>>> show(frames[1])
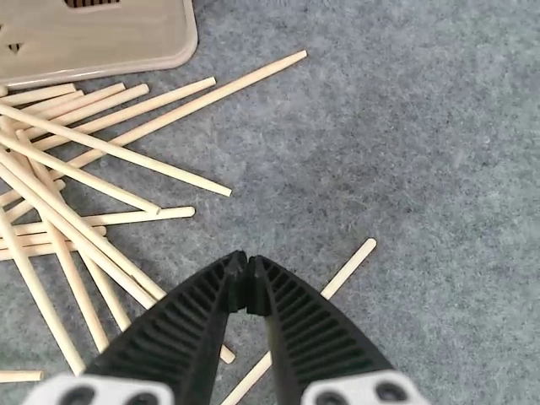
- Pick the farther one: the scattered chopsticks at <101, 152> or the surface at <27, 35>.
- the scattered chopsticks at <101, 152>
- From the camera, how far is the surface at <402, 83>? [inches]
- 9.1 inches
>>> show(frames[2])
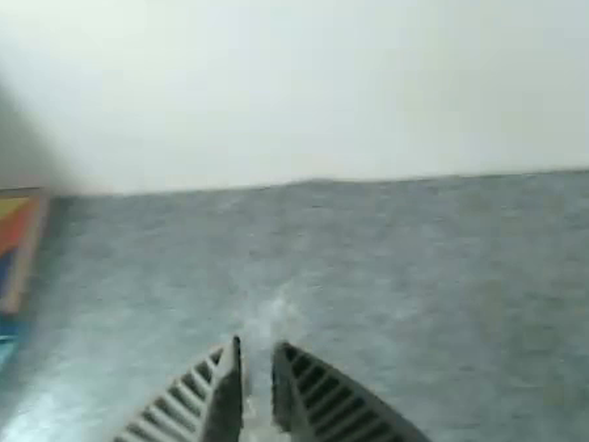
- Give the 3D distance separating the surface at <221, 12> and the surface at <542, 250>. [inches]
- 10.6 inches
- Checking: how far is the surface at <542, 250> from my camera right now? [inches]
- 16.4 inches
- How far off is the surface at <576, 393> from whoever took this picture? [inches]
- 14.0 inches
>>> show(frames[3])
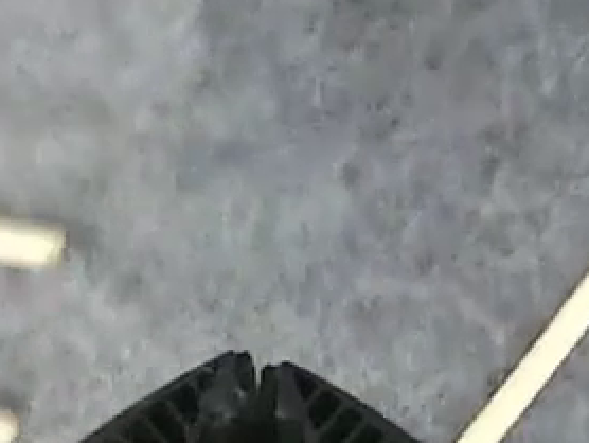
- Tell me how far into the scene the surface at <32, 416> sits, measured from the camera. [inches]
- 7.3 inches
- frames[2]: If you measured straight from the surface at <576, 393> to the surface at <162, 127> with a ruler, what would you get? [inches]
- 13.5 inches
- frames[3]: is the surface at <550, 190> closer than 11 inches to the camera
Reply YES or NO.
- YES
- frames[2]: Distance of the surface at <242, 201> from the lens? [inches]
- 19.3 inches
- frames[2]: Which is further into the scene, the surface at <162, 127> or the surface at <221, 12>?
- the surface at <162, 127>
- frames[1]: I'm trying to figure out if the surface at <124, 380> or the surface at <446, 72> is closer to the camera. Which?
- the surface at <124, 380>
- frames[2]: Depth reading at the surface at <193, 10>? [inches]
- 15.3 inches
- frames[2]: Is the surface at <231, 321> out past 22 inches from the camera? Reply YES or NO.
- NO
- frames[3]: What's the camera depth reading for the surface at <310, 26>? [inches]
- 6.7 inches
